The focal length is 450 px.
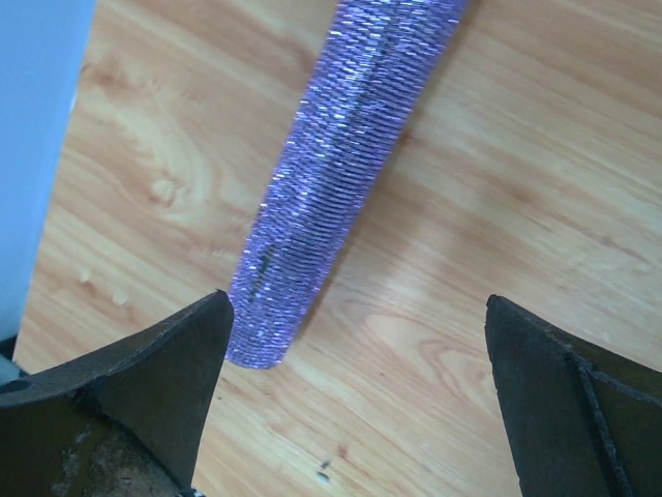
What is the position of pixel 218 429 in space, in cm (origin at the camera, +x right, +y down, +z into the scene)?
(-6.6, 10.7, 26.7)

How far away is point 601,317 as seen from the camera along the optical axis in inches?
7.17

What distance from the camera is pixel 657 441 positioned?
61mm

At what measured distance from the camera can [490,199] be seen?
0.613 feet

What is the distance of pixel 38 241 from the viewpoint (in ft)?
1.017

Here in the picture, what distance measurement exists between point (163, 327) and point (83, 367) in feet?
0.081

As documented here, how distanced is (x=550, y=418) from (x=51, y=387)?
0.320 ft

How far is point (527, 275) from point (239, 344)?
0.429 feet

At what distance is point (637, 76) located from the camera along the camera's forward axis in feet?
0.522

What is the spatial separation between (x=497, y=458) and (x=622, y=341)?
3.25 inches

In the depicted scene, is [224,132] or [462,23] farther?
[224,132]

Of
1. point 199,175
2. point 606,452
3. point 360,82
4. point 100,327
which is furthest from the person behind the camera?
point 100,327

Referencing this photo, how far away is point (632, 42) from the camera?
15.7 cm

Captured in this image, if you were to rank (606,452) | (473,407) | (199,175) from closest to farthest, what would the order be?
(606,452)
(473,407)
(199,175)

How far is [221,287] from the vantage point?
243mm

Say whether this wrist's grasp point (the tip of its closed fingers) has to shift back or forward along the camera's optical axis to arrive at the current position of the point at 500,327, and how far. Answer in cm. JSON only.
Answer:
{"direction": "back", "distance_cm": 2.0}

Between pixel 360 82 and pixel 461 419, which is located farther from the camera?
pixel 461 419

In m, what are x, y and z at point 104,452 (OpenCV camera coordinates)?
(-0.039, 0.035, 0.079)

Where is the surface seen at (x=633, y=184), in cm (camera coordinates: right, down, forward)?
(11.9, -2.5, 16.7)

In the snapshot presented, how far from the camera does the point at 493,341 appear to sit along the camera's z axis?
13.6cm

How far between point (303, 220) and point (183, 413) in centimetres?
8.9

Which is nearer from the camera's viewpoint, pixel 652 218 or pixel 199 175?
pixel 652 218

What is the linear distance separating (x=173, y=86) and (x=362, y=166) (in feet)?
0.379

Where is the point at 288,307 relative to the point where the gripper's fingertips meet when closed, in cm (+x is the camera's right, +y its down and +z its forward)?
(-2.7, 0.7, 4.7)

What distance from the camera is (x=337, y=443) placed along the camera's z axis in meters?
0.241

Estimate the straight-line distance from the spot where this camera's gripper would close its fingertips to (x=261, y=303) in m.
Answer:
0.060

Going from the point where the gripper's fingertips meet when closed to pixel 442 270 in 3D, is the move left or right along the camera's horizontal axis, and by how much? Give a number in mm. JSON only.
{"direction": "right", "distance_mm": 42}
